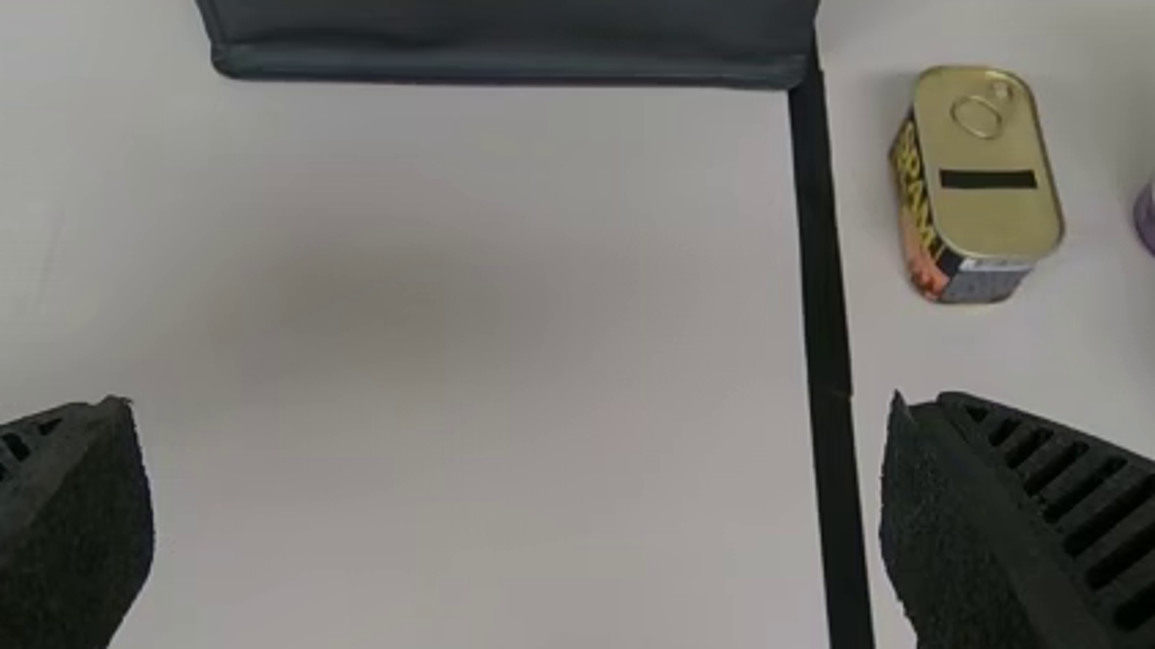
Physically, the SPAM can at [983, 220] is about 0.108m in length.
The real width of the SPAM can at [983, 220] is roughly 0.063m.
